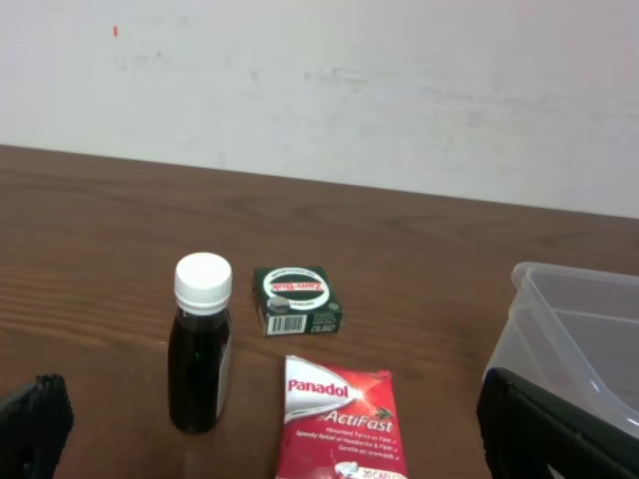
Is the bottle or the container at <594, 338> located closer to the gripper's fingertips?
The bottle.
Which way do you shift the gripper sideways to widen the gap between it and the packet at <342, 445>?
Left.
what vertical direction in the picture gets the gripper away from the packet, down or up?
Up.
